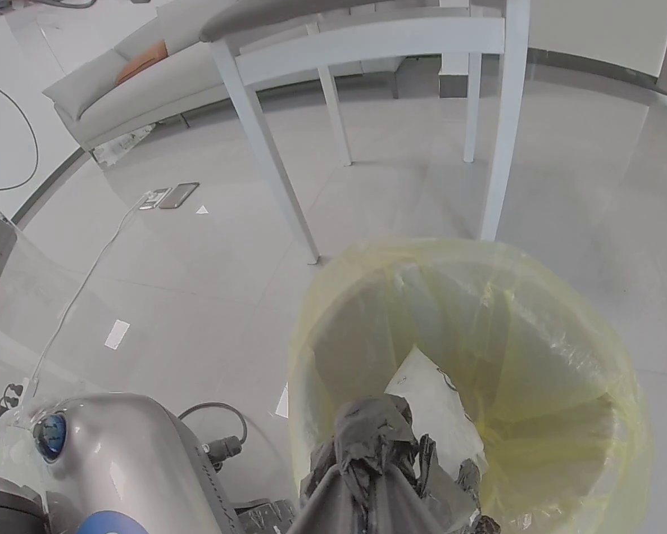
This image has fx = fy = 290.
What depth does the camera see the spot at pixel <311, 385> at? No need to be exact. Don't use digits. eighteen centimetres
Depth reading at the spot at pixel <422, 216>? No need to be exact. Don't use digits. sixty-three centimetres
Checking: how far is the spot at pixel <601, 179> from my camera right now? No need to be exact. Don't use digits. fifty-nine centimetres
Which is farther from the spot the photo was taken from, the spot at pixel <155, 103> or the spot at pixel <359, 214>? the spot at pixel <155, 103>
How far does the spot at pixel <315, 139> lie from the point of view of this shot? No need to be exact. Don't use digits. one hundred three centimetres
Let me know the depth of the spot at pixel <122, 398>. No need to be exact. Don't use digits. twenty-four centimetres
